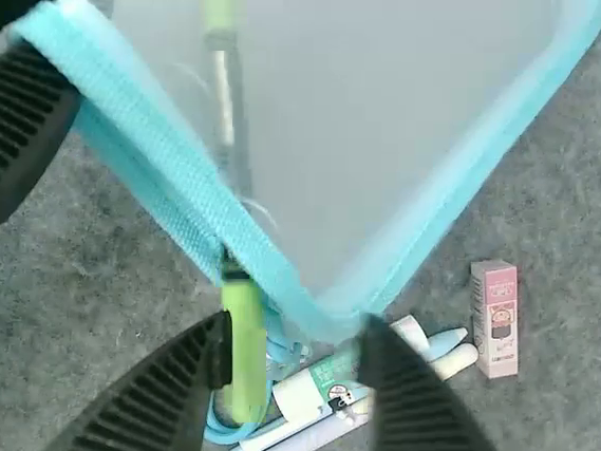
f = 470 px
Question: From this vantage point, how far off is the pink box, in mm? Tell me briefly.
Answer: Approximately 240 mm.

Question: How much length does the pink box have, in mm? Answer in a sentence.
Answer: I'd say 62 mm.

